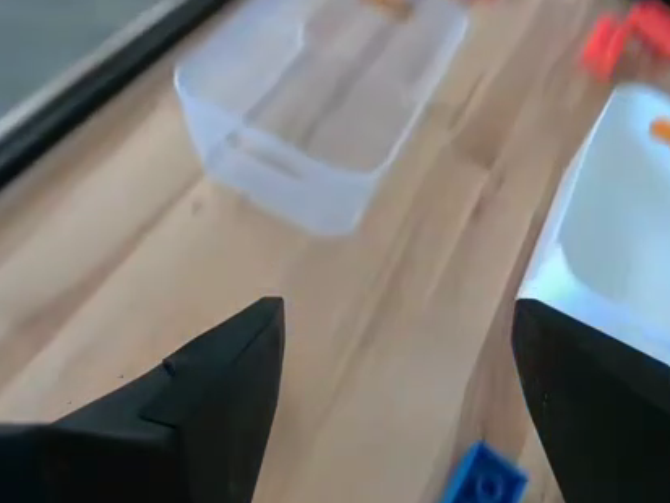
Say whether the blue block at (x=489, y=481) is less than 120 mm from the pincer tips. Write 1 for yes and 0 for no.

0

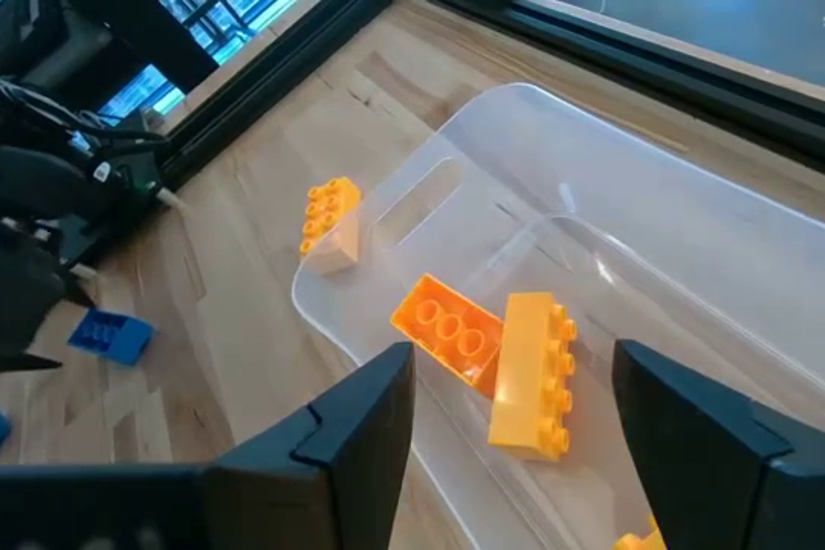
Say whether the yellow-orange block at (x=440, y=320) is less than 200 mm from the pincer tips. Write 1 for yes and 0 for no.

1

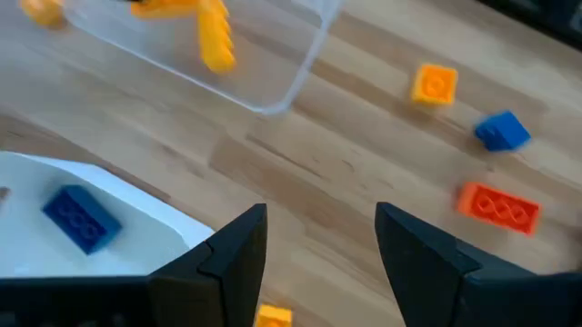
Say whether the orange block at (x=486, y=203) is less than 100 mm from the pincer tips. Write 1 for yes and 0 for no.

0

